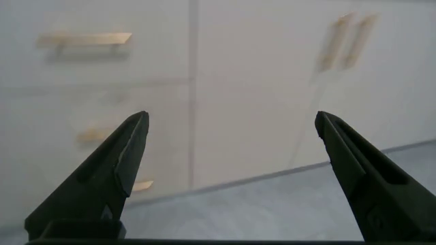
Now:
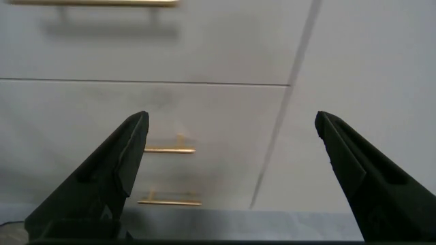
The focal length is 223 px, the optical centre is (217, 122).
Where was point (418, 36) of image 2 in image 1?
[270, 46]
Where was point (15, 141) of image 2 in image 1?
[25, 140]
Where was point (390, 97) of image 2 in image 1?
[270, 80]
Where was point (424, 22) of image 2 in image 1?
[269, 40]
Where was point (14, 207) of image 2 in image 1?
out of view
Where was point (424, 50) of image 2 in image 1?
[275, 53]
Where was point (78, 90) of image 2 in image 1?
[91, 88]
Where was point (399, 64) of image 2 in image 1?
[267, 61]
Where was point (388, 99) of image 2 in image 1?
[270, 82]
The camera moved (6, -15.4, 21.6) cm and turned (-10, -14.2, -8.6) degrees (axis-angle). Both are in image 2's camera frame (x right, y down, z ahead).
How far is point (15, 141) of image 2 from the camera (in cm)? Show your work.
Same point in image 1: (25, 140)
Lens distortion: small
Corrected for the turn = (25, 140) rotated by (10, 14.2, 8.6) degrees = (106, 80)
Shift in x = 106 - 15 = 91 px
Pixels from centre = 106 - 217 = -111 px
Depth = (focal length · move right - pixels from centre · move ahead) / shift = (223 · 6 - (-111) · 21.6) / 91 = (1338 - (-2397.6)) / 91 = 3735.6 / 91 = 41.1 cm
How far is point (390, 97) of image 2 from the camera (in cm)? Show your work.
Same point in image 1: (270, 80)
Lens distortion: small
Corrected for the turn = (270, 80) rotated by (10, 14.2, 8.6) degrees = (348, 46)
Shift in y = 46 - 97 = -51 px
Pixels from centre = 46 - 122 = -76 px
Depth = (focal length · move down - pixels from centre · move ahead) / shift = (223 · (-15.4) - (-76) · 21.6) / (-51) = (-3434.2 - (-1641.6)) / (-51) = -1792.6 / (-51) = 35.1 cm
